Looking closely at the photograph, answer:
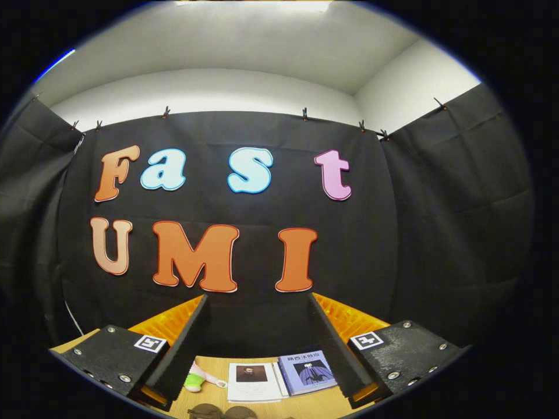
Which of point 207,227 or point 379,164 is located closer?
point 207,227

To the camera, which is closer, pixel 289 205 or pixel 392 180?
pixel 289 205

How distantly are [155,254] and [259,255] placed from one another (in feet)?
1.503

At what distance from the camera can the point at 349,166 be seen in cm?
96.4

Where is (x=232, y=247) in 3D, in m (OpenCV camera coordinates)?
(-0.190, 0.176, 0.749)

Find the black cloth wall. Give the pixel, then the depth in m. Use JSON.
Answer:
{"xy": [254, 319], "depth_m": 0.677}

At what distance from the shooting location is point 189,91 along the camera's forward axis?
1.280 m

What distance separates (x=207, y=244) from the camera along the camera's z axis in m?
0.731

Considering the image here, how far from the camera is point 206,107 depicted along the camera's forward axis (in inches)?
50.53

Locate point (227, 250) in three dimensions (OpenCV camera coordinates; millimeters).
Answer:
(-210, 192, 740)

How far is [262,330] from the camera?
0.669 meters

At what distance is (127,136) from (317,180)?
1.142 metres

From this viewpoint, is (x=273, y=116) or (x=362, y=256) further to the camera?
(x=273, y=116)

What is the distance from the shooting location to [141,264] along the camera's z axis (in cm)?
64.7

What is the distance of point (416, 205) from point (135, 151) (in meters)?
1.556

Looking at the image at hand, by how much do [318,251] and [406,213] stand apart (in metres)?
0.570

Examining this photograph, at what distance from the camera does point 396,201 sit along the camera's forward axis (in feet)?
3.135

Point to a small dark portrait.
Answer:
(251, 373)

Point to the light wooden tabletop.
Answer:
(213, 364)

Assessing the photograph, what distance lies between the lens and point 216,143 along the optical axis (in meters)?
0.866
